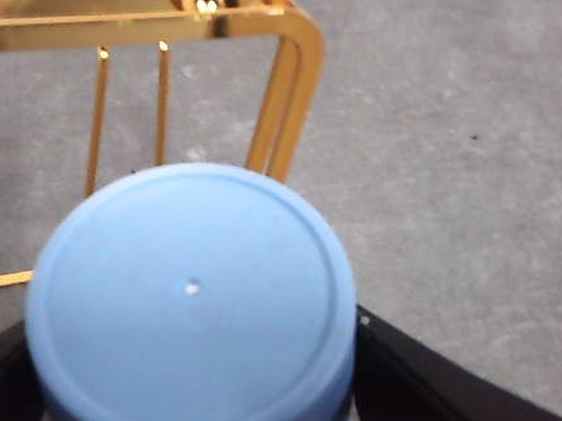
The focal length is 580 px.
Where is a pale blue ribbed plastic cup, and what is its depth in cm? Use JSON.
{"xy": [191, 303], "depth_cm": 9.7}
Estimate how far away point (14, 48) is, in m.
0.112
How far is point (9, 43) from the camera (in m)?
0.111
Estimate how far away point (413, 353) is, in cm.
10.6
